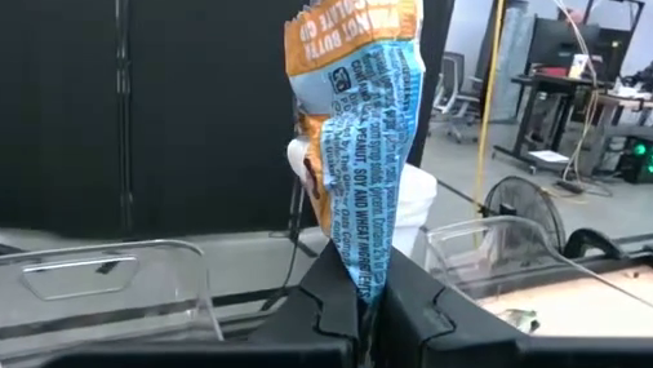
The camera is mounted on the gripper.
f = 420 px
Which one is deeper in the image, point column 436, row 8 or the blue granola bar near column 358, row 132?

point column 436, row 8

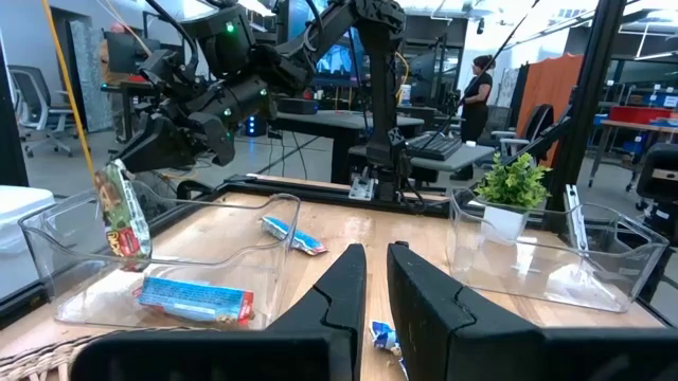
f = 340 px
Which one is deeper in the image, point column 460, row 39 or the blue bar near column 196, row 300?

point column 460, row 39

